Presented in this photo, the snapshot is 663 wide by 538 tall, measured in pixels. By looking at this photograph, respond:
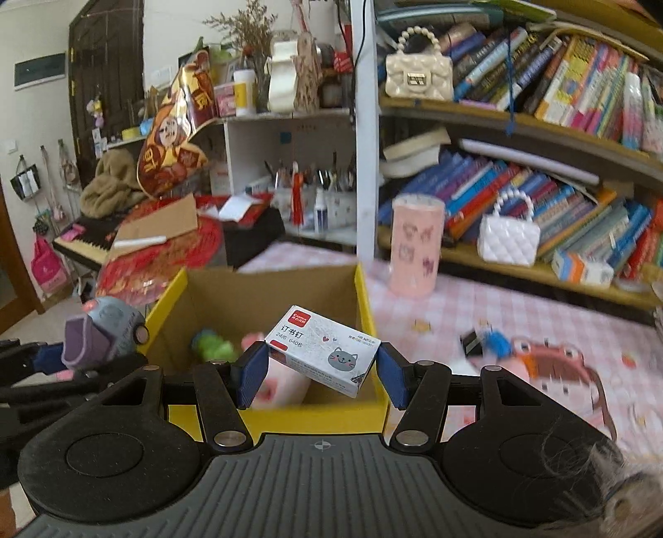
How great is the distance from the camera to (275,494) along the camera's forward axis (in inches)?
1.65

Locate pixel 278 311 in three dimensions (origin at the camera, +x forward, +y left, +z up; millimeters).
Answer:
(411, 56, -49)

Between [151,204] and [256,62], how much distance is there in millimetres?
535

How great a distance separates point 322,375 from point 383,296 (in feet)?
1.329

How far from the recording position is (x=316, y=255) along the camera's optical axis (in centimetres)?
66.6

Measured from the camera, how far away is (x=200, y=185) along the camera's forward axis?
0.943 metres

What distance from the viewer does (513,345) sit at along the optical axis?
393 millimetres

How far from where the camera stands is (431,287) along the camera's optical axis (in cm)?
51.0

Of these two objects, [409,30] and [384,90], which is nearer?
[409,30]

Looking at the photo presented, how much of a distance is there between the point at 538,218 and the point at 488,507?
644 mm

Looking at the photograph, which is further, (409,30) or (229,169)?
(229,169)

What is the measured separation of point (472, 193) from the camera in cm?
56.0

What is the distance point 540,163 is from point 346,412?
0.554m

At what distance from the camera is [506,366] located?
303 mm

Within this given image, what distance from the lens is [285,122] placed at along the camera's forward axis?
903 mm

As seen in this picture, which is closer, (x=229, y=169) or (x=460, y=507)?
(x=460, y=507)

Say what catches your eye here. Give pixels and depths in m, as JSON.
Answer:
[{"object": "white quilted mini bag", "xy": [507, 240], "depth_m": 0.506}, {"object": "cluttered keyboard", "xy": [83, 244], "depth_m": 0.782}, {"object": "cardboard box", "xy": [367, 306], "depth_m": 0.305}, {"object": "pink checked tablecloth", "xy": [435, 306], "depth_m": 0.490}, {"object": "pink plush", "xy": [281, 385], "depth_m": 0.296}, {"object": "green fuzzy toy", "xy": [213, 343], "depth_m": 0.365}]

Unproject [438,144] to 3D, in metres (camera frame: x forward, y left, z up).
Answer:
(0.525, -0.226, 0.251)
